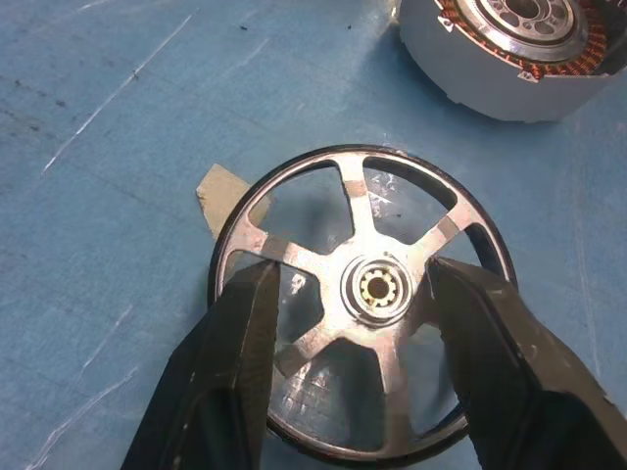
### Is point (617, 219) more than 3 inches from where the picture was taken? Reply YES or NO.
YES

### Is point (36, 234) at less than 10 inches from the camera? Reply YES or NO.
YES

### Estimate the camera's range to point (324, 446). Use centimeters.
9.2 centimeters

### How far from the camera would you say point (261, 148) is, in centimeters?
14.0 centimeters

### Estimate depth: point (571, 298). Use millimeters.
138 millimeters

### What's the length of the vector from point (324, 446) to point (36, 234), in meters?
0.104 meters

